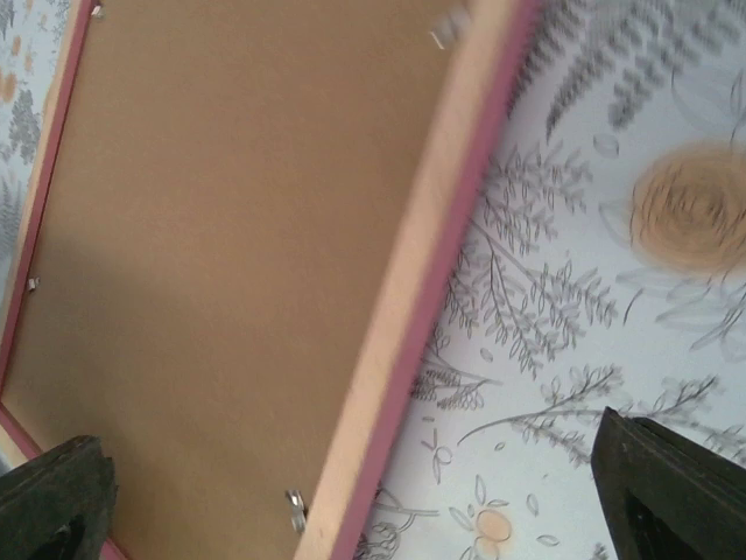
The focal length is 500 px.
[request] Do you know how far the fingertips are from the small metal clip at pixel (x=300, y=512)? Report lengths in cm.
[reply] Roughly 14.9 cm.
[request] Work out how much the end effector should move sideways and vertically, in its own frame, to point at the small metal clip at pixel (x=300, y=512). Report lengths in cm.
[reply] Left 2.3 cm, down 11.8 cm.
